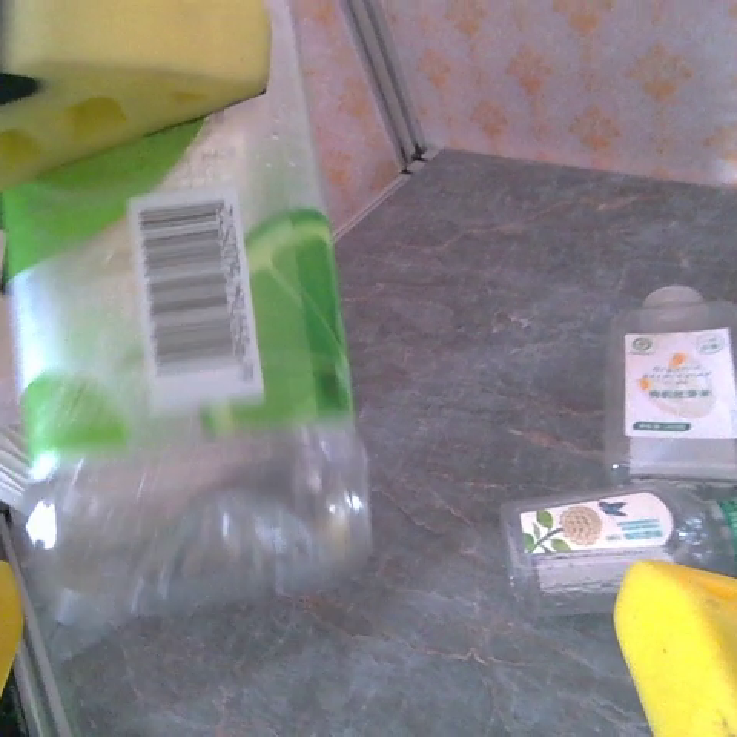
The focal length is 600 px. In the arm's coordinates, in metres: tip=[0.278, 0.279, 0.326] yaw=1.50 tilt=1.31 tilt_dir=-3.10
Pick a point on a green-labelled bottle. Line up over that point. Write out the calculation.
Green-labelled bottle: pixel (188, 353)
Where the gripper would land: (318, 589)
Gap right in the picture ≈ -0.007 m
Gap up in the picture ≈ 0.024 m
Picture right, in the arm's axes = (cos(yaw), sin(yaw)) = (cos(1.50), sin(1.50)) = (0.071, 0.997)
Picture up, in the arm's axes = (-sin(yaw), cos(yaw)) = (-0.997, 0.071)
Move = gap right · picture right + gap up · picture up = -0.007 · (0.071, 0.997) + 0.024 · (-0.997, 0.071) = (-0.024, -0.005) m
Goal = tip + move = (0.278, 0.279) + (-0.024, -0.005) = (0.254, 0.274) m
Distance to move = √((-0.024)² + (-0.005)²) = 0.025 m
Lined up before moving (within 0.02 m)? 0.025 ≥ 0.02, so no
